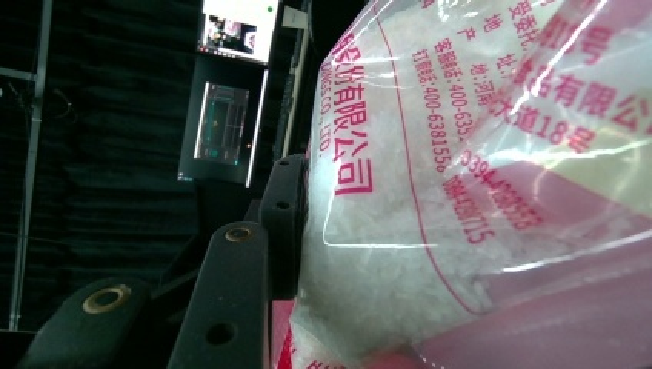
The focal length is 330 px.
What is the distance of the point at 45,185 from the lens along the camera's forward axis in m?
1.875

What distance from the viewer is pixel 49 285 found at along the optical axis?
1.981 m

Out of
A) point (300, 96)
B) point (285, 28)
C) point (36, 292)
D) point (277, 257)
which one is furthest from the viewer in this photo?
point (36, 292)

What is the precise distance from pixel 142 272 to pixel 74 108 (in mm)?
1007

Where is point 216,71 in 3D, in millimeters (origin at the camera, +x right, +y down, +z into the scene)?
(-527, -545, 1599)

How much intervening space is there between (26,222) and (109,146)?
25.54 inches

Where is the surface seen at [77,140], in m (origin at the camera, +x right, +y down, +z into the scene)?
(-1.385, -0.247, 1.848)

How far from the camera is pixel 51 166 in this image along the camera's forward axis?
6.101ft

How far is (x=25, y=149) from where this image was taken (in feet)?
6.013

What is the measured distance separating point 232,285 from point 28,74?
2.397 metres

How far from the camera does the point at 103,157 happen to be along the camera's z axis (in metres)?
1.876

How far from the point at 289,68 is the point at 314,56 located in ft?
1.111

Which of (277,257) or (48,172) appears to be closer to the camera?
(277,257)

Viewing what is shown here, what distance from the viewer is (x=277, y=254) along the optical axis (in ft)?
0.262

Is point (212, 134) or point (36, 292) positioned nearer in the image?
point (212, 134)

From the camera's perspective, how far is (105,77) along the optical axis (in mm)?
1804

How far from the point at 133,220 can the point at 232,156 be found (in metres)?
0.813

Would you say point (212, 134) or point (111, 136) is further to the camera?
point (111, 136)

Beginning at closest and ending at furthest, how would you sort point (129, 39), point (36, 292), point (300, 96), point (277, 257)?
point (277, 257)
point (300, 96)
point (129, 39)
point (36, 292)

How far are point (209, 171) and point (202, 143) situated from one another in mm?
140

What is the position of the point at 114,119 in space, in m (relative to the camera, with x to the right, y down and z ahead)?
(-1.176, -0.366, 1.846)

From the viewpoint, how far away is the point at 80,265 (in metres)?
1.980

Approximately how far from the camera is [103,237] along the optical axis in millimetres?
1954
